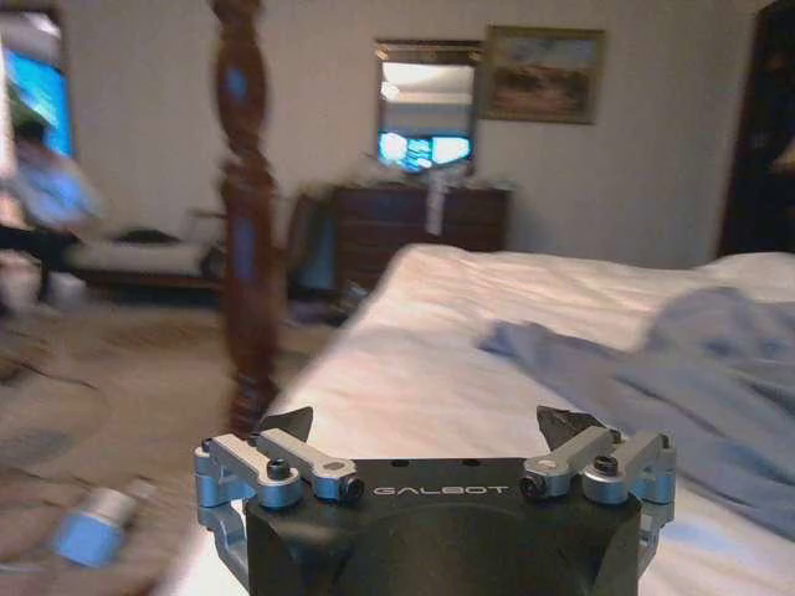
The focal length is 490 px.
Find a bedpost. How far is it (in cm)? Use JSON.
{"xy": [246, 185], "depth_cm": 70.5}
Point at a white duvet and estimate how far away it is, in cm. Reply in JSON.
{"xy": [404, 388], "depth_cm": 47.1}
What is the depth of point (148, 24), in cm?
355.2
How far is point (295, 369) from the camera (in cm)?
230.4
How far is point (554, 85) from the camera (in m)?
3.428
